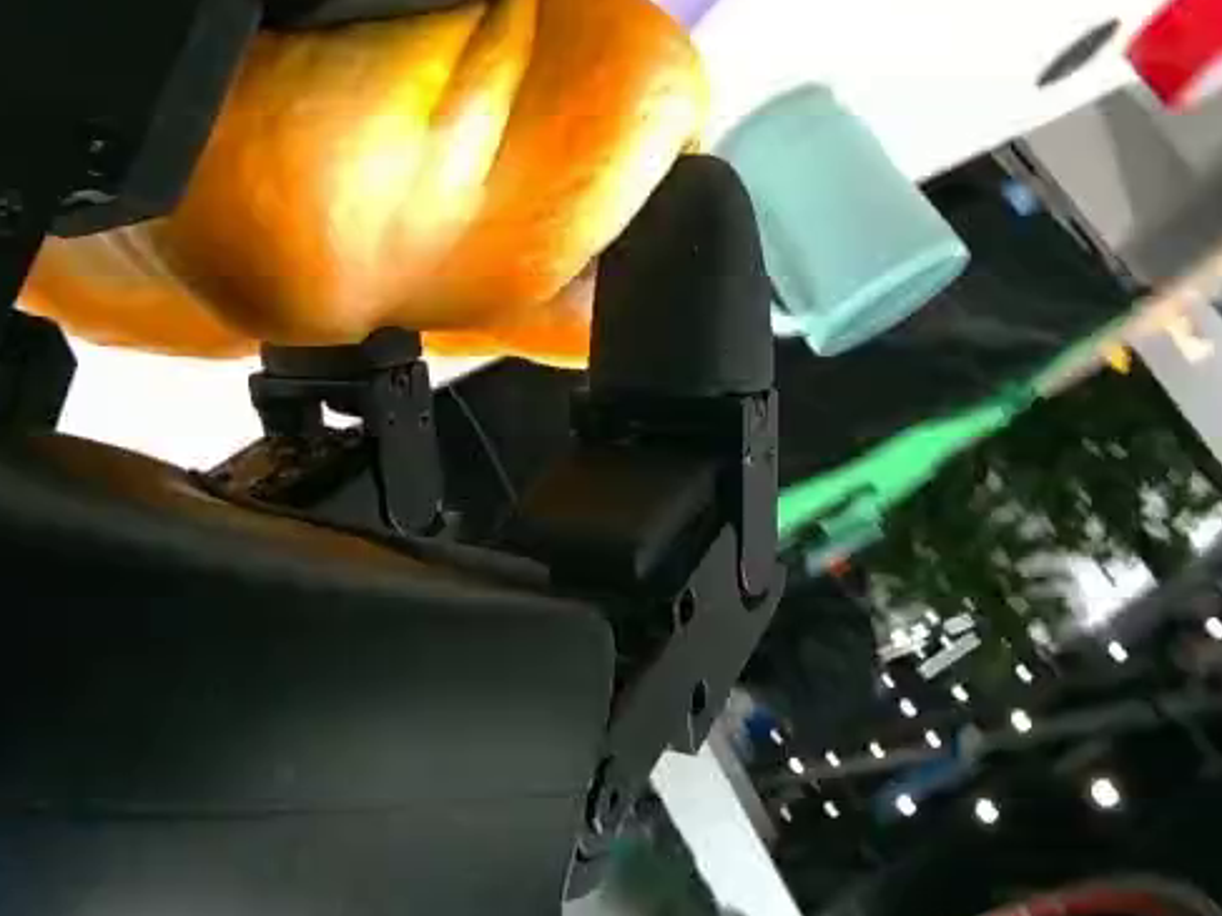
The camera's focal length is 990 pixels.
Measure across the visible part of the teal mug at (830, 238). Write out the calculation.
Real size ≈ 11.1 cm
Edges: (738, 123), (898, 323)
Size in pixels = sqrt((898 - 738)^2 + (323 - 123)^2) = 256 px
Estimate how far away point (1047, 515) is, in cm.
381.1
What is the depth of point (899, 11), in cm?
40.1
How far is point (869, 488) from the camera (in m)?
1.108
